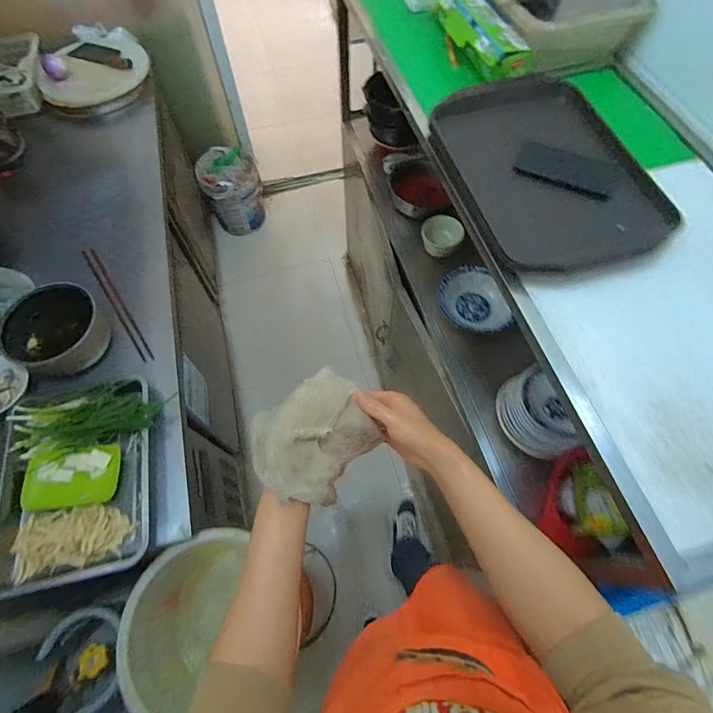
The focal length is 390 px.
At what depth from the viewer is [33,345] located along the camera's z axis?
2.807 ft

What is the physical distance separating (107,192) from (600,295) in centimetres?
137.6

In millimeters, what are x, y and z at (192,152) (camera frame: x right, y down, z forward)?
(-784, -977, 1873)

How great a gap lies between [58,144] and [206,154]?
0.658 metres

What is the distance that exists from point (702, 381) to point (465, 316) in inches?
20.48

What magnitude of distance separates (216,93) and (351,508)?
1848 mm

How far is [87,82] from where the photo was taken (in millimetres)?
1343

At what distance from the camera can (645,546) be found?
0.458 meters

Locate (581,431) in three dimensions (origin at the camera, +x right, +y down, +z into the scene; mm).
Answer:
(294, 98, 510)

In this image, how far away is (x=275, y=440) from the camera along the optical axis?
460 millimetres

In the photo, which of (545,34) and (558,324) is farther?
(545,34)

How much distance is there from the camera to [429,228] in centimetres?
105.6

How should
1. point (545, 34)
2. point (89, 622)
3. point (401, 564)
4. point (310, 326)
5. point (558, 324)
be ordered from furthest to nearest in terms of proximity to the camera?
point (310, 326) > point (401, 564) > point (89, 622) > point (545, 34) > point (558, 324)

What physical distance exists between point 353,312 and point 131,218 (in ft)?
3.101

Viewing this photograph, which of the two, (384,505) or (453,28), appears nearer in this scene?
(453,28)

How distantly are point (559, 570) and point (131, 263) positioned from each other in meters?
1.186

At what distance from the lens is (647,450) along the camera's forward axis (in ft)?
1.643

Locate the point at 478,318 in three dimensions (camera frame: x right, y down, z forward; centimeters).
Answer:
(31.1, -9.8, 99.8)

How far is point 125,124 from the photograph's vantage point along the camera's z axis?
135.1 cm

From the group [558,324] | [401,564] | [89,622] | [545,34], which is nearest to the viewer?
[558,324]

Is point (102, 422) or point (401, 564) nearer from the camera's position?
point (102, 422)

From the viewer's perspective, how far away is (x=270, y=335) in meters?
1.777

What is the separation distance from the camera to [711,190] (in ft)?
2.204
